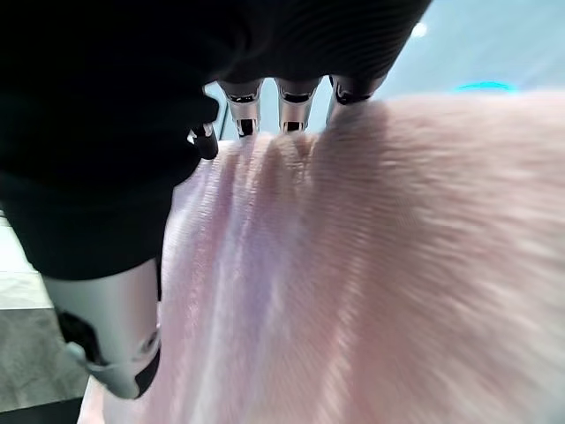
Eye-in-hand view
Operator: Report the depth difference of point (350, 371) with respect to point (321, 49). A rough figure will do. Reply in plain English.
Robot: About 27 millimeters.
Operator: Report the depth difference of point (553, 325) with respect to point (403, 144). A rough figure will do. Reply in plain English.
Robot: About -37 millimeters.
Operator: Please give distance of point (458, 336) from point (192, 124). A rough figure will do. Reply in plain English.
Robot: Somewhere around 89 millimeters.
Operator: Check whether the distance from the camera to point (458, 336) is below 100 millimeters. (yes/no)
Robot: Yes.
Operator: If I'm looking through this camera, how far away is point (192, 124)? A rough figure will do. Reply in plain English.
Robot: It's about 62 millimeters away.
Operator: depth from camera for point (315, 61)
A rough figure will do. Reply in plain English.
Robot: The depth is 79 millimeters.
